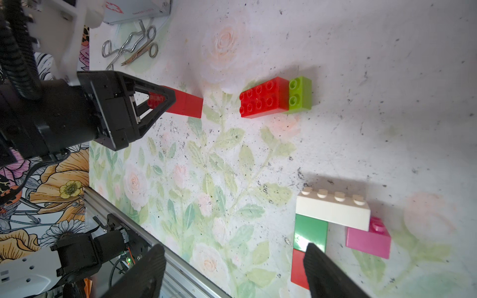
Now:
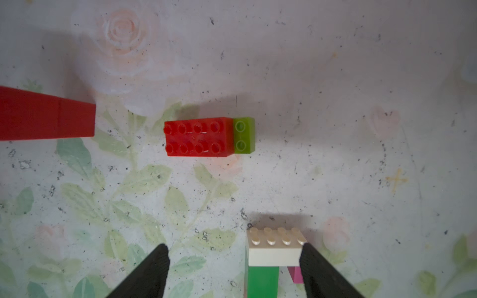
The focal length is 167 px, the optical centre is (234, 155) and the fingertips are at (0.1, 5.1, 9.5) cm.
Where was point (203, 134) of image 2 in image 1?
[262, 93]
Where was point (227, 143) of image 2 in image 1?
[280, 98]
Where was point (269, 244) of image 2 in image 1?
[318, 196]
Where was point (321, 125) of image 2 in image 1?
[399, 77]
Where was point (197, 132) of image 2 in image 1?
[258, 93]
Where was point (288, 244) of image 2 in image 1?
[341, 201]
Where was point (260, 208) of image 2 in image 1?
[318, 170]
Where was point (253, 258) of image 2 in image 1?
[300, 206]
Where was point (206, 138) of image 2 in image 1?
[263, 96]
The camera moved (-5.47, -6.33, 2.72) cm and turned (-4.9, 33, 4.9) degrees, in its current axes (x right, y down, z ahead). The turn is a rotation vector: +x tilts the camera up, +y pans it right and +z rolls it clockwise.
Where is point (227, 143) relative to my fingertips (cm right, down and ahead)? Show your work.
Match in image 1: (280, 98)
Lens distortion: small, but non-square pixels can throw off triangulation
Depth ≈ 14.5 cm
Right of the camera = (x - centre x) · depth / focal length = (227 - 234) · 14.5 / 167 = -0.6 cm
Down from the camera = (y - centre y) · depth / focal length = (143 - 155) · 14.5 / 167 = -1.0 cm
From the fingertips = (right, down, depth) - fingertips = (-0.6, -1.0, 14.5) - (0.1, 5.1, 9.5) = (-0.7, -6.1, 5.0) cm
Between the fingers? no
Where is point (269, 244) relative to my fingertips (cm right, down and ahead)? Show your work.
Match in image 1: (318, 196)
Lens distortion: small
Corrected for the turn = (318, 196) rotated by (4.9, -33, -4.9) degrees = (217, 175)
Parallax in y = 175 - 244 = -69 px
Pixels from centre = 175 - 155 = 20 px
Depth = (focal length · move down - pixels from centre · move ahead) / parallax = (167 · (-6.33) - 20 · 2.72) / (-69) = (-1057.11 - 54.4) / (-69) = -1111.51 / (-69) = 16.1 cm
Right of the camera ≈ 3.4 cm
Down from the camera ≈ 8.0 cm
From the fingertips = (right, down, depth) - fingertips = (3.4, 8.0, 16.1) - (0.1, 5.1, 9.5) = (3.3, 2.9, 6.6) cm
Between the fingers? no
